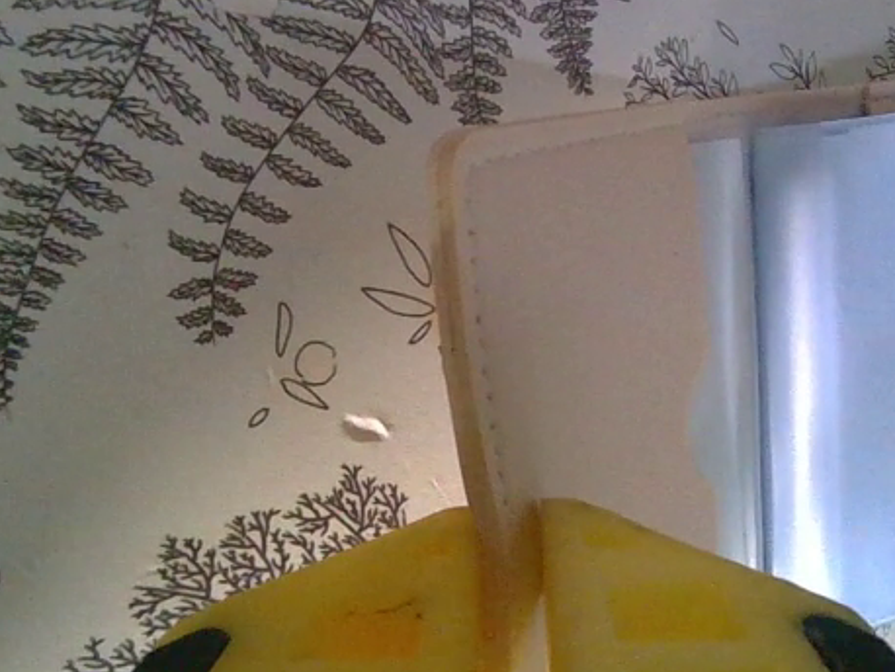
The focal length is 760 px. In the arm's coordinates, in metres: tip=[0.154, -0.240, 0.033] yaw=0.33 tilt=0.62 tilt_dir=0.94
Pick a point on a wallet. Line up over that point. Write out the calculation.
Wallet: at (794, 329)
Spot straight below the gripper: (486, 518)
Offset right in the picture ≈ 0.067 m
Offset up in the picture ≈ 0.016 m
Picture right, in the arm's axes = (cos(yaw), sin(yaw)) = (cos(0.33), sin(0.33)) = (0.946, 0.324)
Picture up, in the arm's axes = (-sin(yaw), cos(yaw)) = (-0.324, 0.946)
Move = offset right × picture right + offset up × picture up = 0.067 × (0.946, 0.324) + 0.016 × (-0.324, 0.946) = (0.058, 0.037) m
Goal = tip + move = (0.154, -0.240) + (0.058, 0.037) = (0.212, -0.203) m
Length of the move = √(0.058² + 0.037²) = 0.069 m
Lined up already (within 0.02 m)? 0.069 ≥ 0.02, so no
